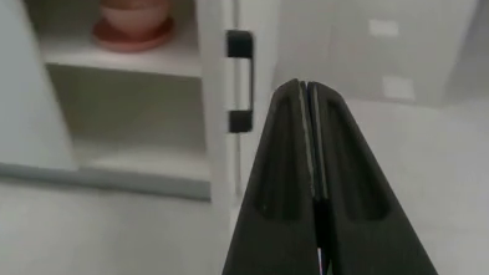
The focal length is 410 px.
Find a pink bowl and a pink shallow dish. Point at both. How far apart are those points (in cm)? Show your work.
Pink bowl: pixel (137, 20), depth ~ 80.0 cm
Pink shallow dish: pixel (116, 40), depth ~ 80.1 cm
Gap across the image ~ 5.8 cm
Depth gap = 80.1 - 80.0 = 0.1 cm
Straight-line distance = sqrt(gap across the image**2 + depth gap**2) = sqrt(5.8**2 + 0.1**2) = 5.8 cm
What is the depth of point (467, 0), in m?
1.225
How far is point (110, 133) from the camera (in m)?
1.026
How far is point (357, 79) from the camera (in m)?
1.435
